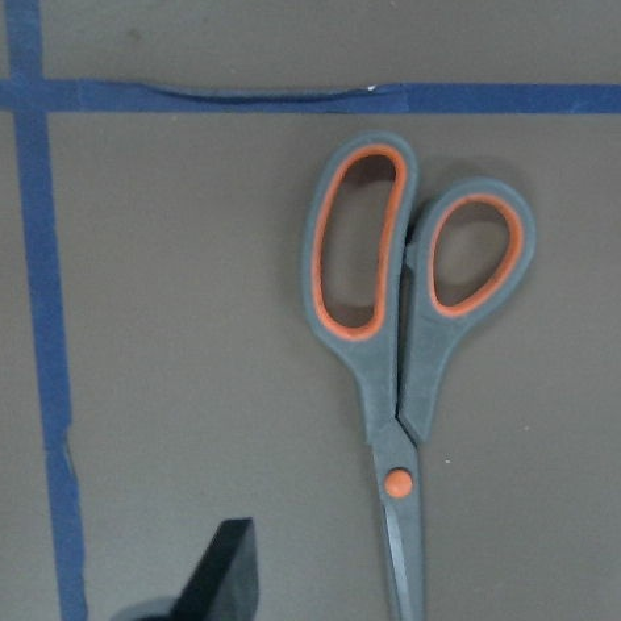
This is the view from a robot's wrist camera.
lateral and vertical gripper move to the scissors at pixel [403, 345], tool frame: 9 mm to the left; 39 mm up
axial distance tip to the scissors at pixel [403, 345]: 57 mm
